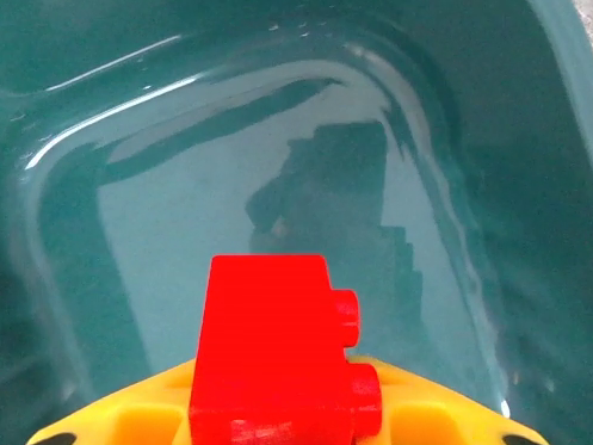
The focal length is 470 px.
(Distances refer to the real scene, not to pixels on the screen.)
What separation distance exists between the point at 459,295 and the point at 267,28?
0.096 metres

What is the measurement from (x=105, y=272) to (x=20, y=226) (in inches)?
1.18

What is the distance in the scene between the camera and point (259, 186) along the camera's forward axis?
144 mm

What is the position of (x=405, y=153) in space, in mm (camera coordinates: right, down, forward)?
(32, -20, 137)

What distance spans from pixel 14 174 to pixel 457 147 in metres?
0.130

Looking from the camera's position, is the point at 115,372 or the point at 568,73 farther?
the point at 115,372

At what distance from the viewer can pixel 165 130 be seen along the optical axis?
14.2cm

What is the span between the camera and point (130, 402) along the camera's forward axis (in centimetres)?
7.1

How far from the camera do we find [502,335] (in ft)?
0.455

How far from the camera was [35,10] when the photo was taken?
3.52 inches

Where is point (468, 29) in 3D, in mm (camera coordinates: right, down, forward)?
(34, -39, 92)

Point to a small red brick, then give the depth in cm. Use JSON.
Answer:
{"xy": [271, 341], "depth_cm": 6.4}

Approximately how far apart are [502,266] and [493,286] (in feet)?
0.040

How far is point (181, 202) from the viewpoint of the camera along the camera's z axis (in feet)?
0.479

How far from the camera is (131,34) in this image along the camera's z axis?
4.35 inches

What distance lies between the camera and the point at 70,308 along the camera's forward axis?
15.3cm

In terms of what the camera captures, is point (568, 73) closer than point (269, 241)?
Yes

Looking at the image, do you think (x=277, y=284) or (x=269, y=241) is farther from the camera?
(x=269, y=241)

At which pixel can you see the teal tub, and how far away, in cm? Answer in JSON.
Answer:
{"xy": [140, 198], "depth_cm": 14.7}
